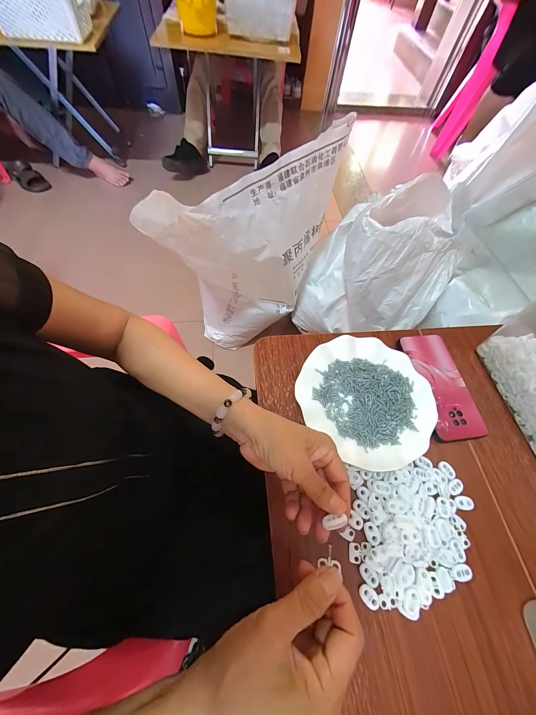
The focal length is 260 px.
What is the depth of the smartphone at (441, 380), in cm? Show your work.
Edge pixels: (422, 335), (464, 440)
Actual span across the view ≈ 16.9 cm
Apparent span = √((464 − 422)² + (440 − 335)²) = 113 px
Distance from the camera = focal length × actual span ÷ apparent span = 260 × 16.9 ÷ 113 = 38.9 cm
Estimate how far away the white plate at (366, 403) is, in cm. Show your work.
Edge pixels: (296, 401), (435, 401)
Actual span across the view ≈ 19.6 cm
Apparent span = 435 − 296 = 139 px
Distance from the camera = focal length × actual span ÷ apparent span = 260 × 19.6 ÷ 139 = 36.7 cm
